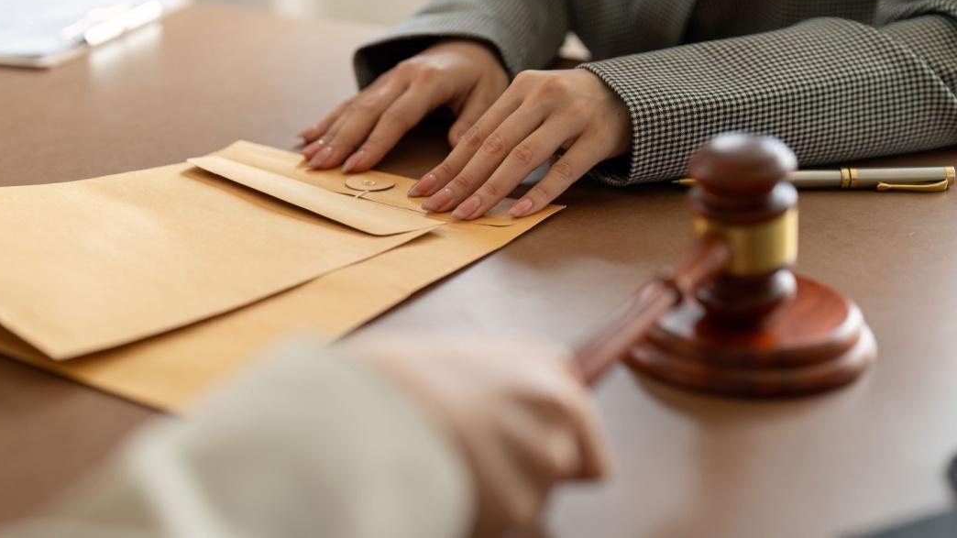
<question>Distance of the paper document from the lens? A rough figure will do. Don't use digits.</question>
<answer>one hundred forty-one centimetres</answer>
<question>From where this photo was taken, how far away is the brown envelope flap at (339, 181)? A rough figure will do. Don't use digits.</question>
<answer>one hundred four centimetres</answer>
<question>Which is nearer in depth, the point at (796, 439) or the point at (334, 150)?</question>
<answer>the point at (796, 439)</answer>
